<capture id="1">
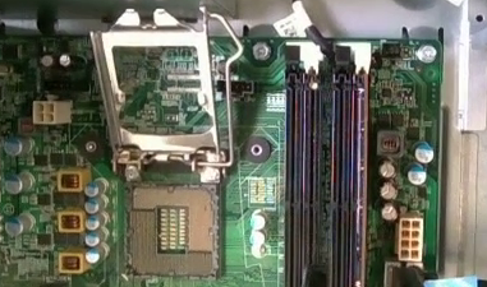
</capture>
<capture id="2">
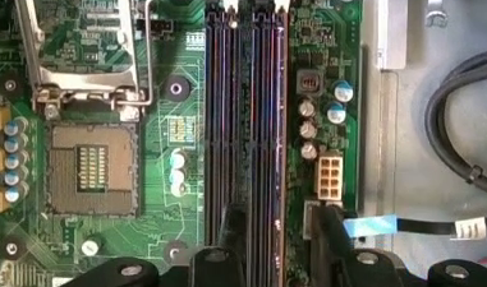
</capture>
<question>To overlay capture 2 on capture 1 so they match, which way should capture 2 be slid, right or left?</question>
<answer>right</answer>
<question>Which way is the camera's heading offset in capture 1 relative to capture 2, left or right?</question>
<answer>left</answer>
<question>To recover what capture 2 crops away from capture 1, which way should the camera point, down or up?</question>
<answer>up</answer>
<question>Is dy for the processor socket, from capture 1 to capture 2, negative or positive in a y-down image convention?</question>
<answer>negative</answer>
